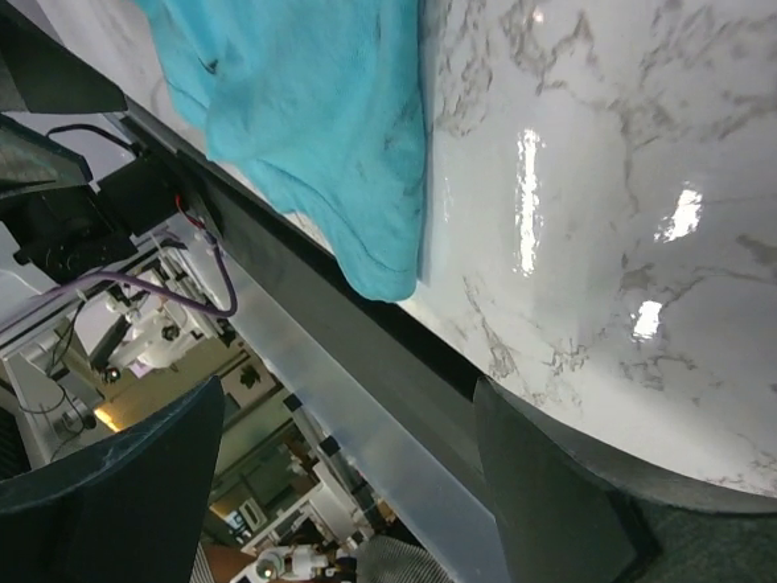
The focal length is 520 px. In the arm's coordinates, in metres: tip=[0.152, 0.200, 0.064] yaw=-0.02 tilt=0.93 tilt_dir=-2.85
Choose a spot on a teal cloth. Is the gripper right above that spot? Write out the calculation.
Teal cloth: pixel (299, 89)
Spot straight below the gripper: (489, 282)
Error right in the image: about -0.077 m
Error up in the image: about 0.031 m
Image right, in the arm's axes = (cos(yaw), sin(yaw)) = (cos(-0.02), sin(-0.02)) = (1.000, -0.020)
Image up, in the arm's axes = (-sin(yaw), cos(yaw)) = (0.020, 1.000)
Move = error right * image right + error up * image up = -0.077 * (1.000, -0.020) + 0.031 * (0.020, 1.000) = (-0.076, 0.033) m
New position = tip + move = (0.152, 0.200) + (-0.076, 0.033) = (0.076, 0.233) m
Distance to move = sqrt((-0.076)^2 + 0.033^2) = 0.083 m
Lined up (within 0.02 m)? 0.083 >= 0.02, so no
